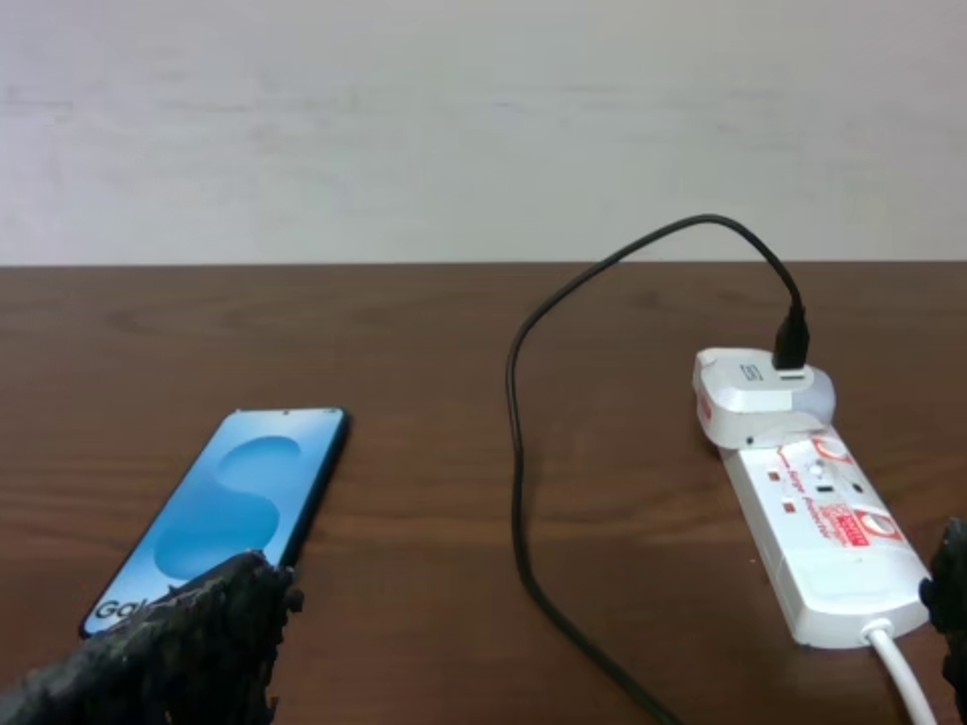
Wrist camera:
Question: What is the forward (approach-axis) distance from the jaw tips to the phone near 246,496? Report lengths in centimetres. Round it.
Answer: About 20 centimetres

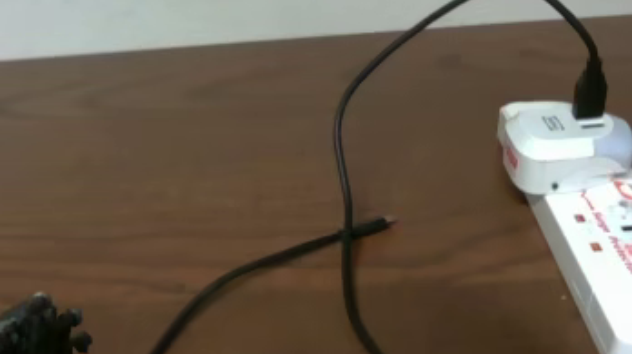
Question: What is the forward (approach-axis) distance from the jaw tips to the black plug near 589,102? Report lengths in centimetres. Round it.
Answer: About 24 centimetres

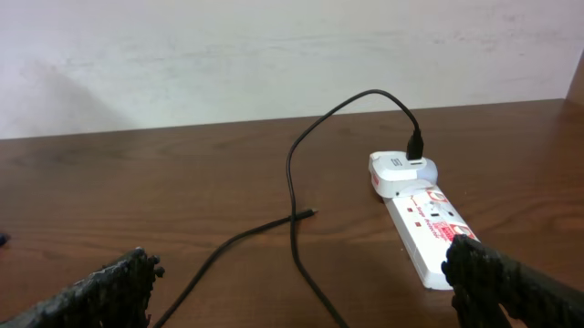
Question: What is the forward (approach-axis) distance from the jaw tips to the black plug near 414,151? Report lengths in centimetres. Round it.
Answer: About 24 centimetres

